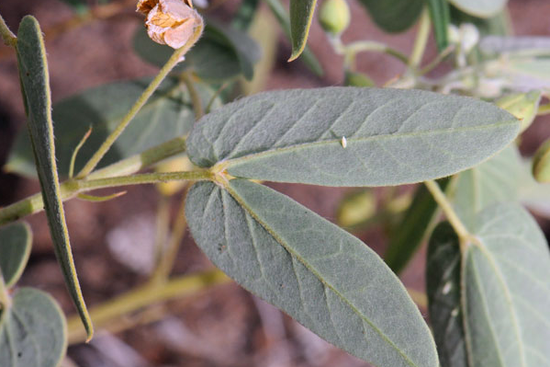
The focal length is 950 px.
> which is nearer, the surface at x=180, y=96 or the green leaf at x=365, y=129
green leaf at x=365, y=129
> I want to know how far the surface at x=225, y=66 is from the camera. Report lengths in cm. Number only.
14.4
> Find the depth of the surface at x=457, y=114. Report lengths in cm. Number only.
10.4
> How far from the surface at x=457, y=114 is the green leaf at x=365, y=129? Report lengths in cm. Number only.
1.0
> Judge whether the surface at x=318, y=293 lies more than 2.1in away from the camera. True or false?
True.
